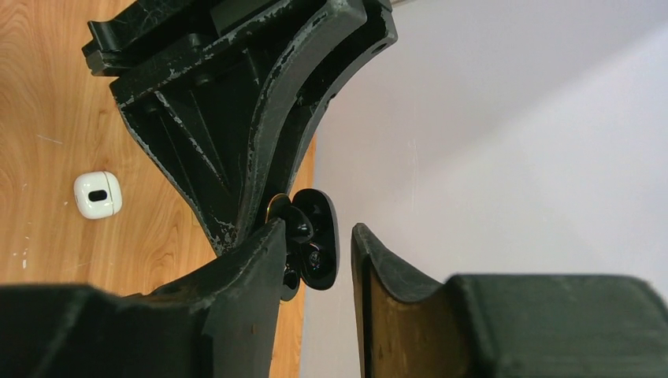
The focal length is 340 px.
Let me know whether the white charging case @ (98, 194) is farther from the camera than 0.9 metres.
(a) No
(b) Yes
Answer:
a
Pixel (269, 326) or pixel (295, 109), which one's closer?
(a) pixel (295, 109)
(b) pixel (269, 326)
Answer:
b
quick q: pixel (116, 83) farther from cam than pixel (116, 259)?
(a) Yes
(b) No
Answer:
b
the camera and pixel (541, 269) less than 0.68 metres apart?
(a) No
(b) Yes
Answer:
b
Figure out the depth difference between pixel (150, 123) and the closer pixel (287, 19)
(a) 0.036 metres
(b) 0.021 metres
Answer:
a
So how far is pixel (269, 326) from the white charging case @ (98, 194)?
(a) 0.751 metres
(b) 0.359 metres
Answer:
b
